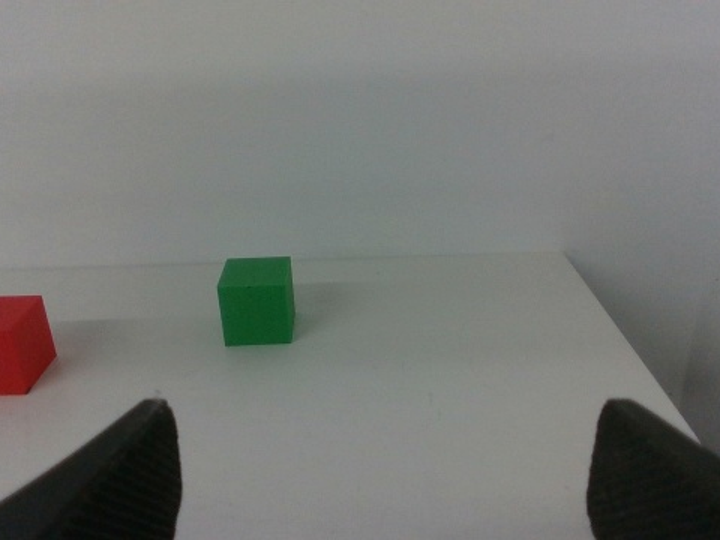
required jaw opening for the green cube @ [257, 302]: 5 centimetres
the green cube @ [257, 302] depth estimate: 50 centimetres
